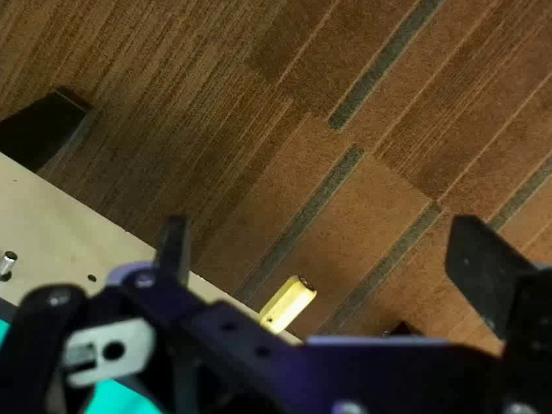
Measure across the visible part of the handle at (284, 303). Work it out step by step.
Actual size ≈ 3.9 cm
Edges: (274, 293), (297, 315)
Apparent size = √((297 - 274)² + (315 - 293)²) = 32 px
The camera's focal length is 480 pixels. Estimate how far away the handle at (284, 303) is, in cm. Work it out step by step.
Depth = focal length · actual size / apparent size = 480 · 3.9 / 32 = 58.5 cm
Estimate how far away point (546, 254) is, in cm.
140.5
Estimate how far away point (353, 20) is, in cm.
118.5
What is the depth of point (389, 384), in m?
0.084
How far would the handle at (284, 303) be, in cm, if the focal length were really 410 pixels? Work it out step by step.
Depth = focal length · actual size / apparent size = 410 · 3.9 / 32 = 50.0 cm
